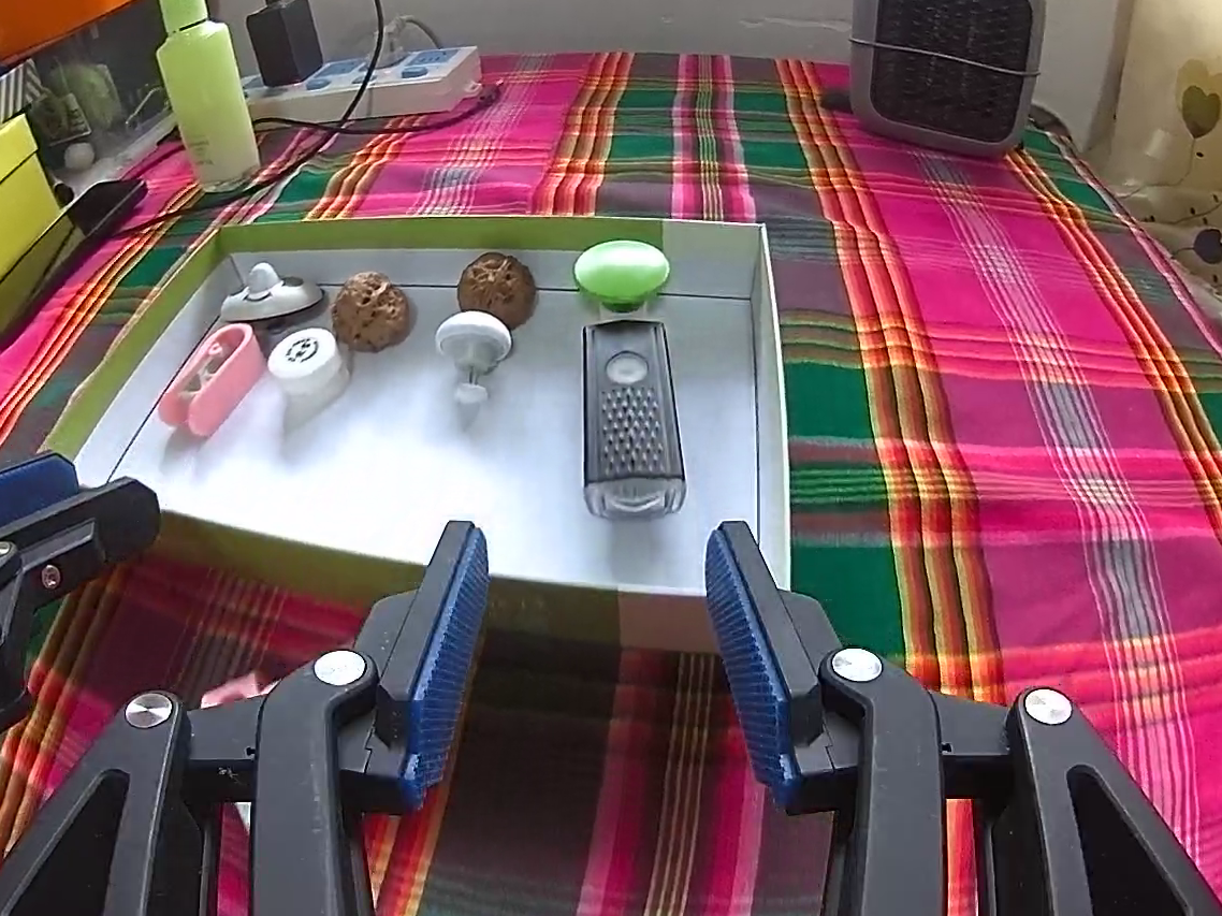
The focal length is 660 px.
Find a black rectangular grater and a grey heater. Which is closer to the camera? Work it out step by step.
Black rectangular grater: at (634, 456), depth ≈ 17.6 cm
Grey heater: at (944, 15), depth ≈ 29.2 cm
Depths: 17.6 < 29.2
Closer to the camera: black rectangular grater
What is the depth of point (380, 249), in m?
0.263
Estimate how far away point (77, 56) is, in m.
0.418
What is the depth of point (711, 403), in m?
0.218
